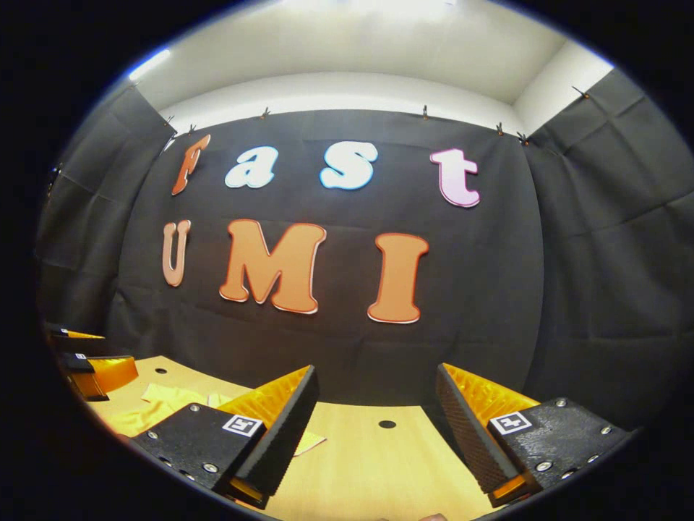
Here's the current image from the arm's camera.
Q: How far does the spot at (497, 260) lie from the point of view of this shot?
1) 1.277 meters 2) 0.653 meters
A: 2) 0.653 meters
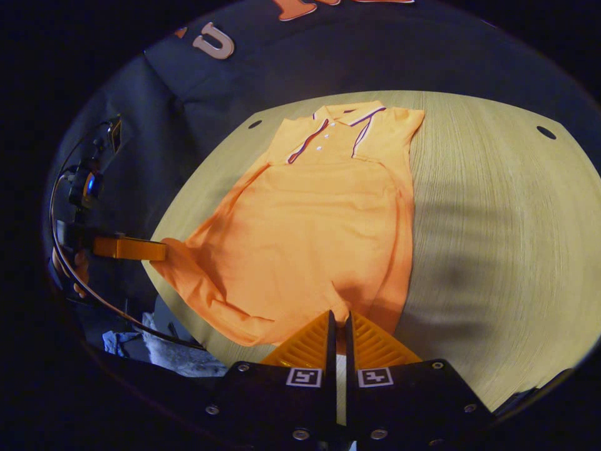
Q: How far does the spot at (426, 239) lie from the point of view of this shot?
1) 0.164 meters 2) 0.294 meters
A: 1) 0.164 meters
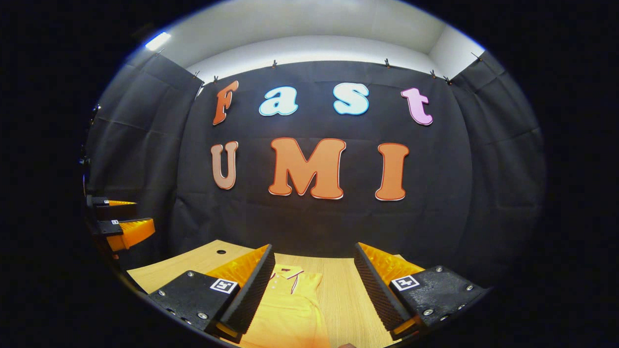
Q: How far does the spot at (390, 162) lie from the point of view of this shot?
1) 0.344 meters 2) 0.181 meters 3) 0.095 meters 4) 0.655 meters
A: 4) 0.655 meters
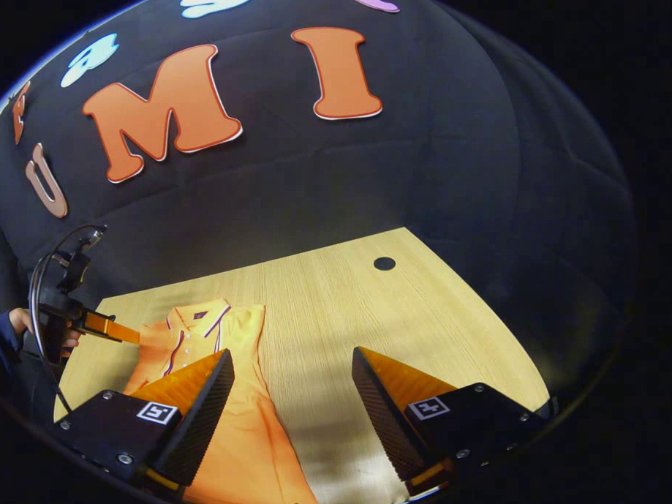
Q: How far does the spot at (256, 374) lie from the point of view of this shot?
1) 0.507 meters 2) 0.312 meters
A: 2) 0.312 meters
